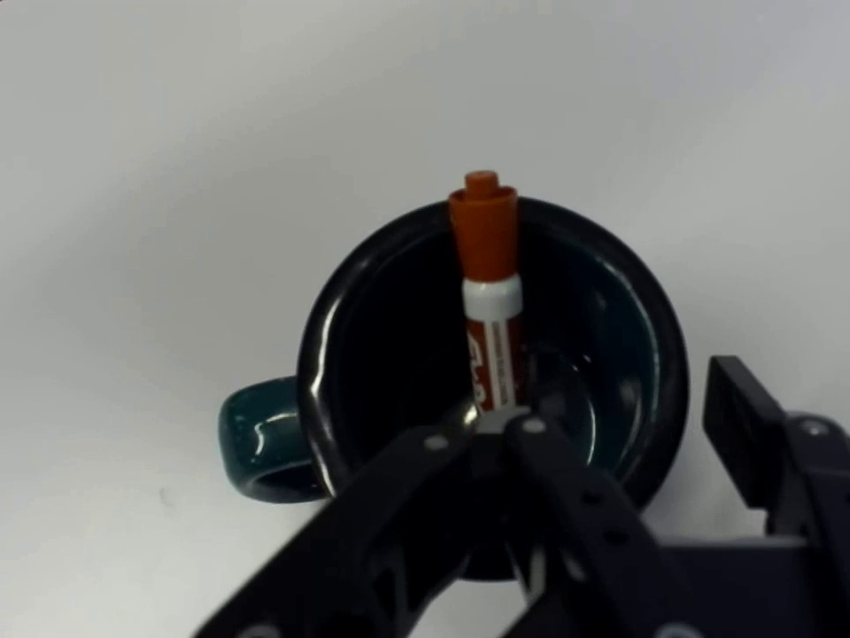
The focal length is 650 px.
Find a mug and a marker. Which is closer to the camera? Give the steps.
Mug: pixel (381, 382), depth ≈ 18.7 cm
Marker: pixel (483, 205), depth ≈ 16.3 cm
Comparison: 16.3 < 18.7
Closer: marker
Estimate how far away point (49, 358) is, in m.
0.261
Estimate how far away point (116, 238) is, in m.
0.280
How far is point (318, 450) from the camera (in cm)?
15.9
